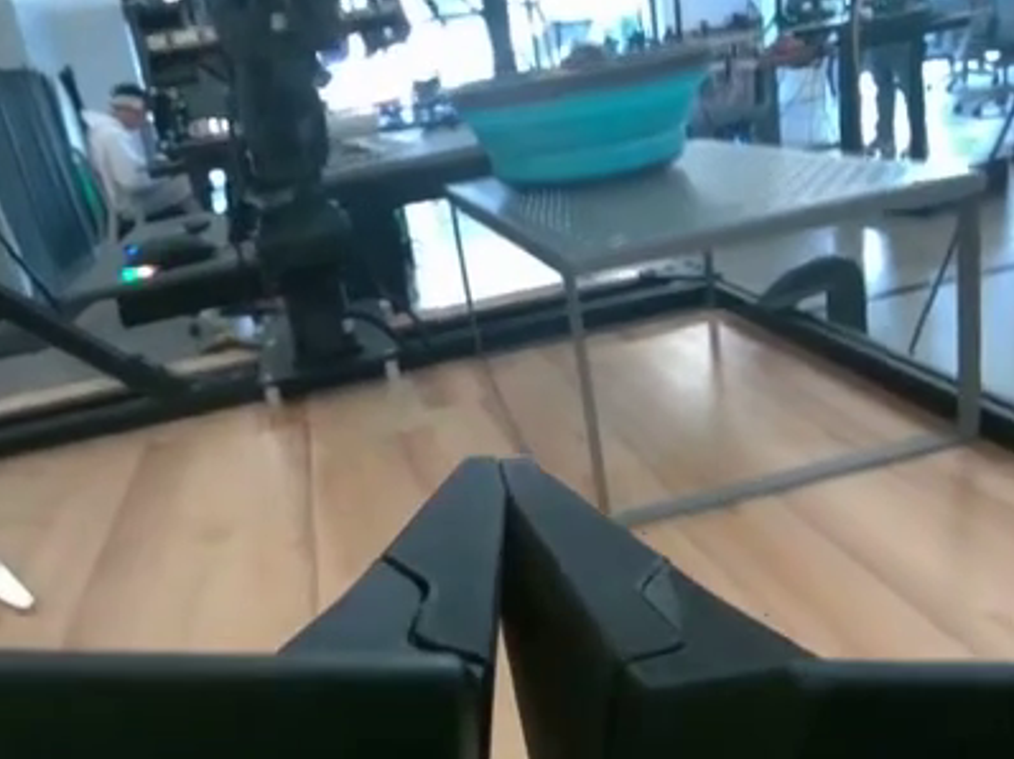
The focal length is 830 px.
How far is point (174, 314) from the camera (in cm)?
107.5
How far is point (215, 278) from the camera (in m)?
1.065
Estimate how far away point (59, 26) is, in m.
3.677
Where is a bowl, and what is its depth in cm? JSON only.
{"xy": [582, 123], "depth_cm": 53.8}
